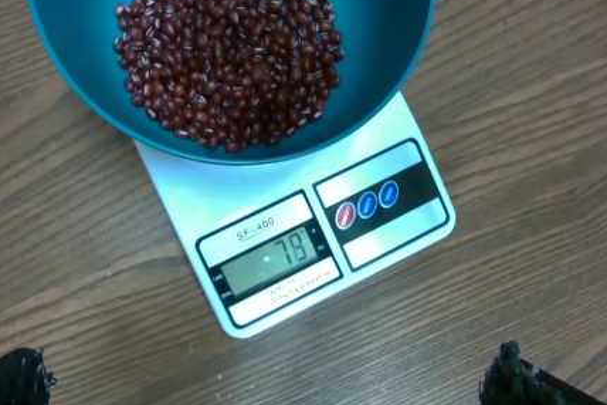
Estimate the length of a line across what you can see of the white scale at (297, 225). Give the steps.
Real size: about 15.0 cm
Edge pixels: (183, 244), (420, 134)
Apparent size = sqrt((420 - 183)^2 + (244 - 134)^2) = 261 px
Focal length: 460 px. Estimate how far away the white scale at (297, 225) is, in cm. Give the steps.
Depth = focal length * real size / apparent size = 460 * 15.0 / 261 = 26.4 cm
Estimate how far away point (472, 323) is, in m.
0.283
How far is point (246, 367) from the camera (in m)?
0.269
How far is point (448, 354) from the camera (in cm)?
28.0
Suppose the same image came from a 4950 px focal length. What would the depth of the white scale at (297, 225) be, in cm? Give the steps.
Depth = focal length * real size / apparent size = 4950 * 15.0 / 261 = 284.5 cm
